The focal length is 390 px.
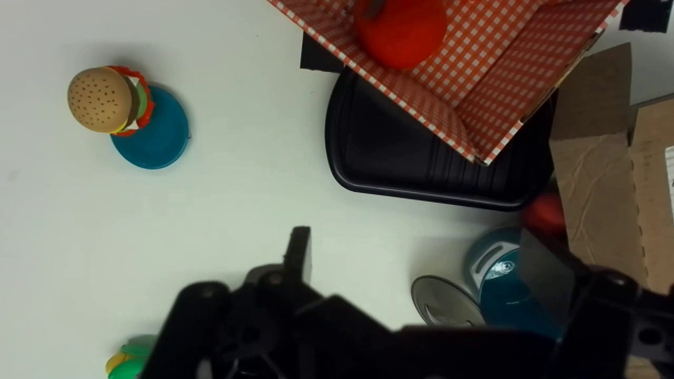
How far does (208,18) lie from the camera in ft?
1.464

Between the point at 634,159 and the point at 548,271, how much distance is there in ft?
0.855

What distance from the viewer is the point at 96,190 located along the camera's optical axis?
50.4cm

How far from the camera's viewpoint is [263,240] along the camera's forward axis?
0.507 meters

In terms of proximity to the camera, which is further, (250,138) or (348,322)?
(250,138)

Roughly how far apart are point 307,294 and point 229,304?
0.023 m

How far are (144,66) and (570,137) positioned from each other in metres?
0.467

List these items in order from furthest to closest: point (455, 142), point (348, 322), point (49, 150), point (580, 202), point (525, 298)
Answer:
point (49, 150) → point (525, 298) → point (580, 202) → point (455, 142) → point (348, 322)

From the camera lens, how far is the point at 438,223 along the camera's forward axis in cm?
47.5

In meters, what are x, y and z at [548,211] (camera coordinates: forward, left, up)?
(0.417, -0.227, -0.022)

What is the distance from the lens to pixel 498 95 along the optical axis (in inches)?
14.23

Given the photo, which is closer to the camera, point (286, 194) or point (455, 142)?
point (455, 142)

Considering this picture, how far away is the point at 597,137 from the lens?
1.095ft

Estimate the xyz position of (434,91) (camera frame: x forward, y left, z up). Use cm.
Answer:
(41.1, -10.2, 10.6)

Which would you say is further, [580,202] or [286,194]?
[286,194]

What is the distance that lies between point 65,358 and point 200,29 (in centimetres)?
51.3

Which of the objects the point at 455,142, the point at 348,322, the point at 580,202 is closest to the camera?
the point at 348,322

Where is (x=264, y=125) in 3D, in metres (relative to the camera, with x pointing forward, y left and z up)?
(0.471, 0.090, 0.081)

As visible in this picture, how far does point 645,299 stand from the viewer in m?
0.112

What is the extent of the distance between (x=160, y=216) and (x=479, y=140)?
0.402 m

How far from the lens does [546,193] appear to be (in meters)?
0.427

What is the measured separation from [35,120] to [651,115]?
0.659 meters

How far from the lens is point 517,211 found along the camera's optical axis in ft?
1.519
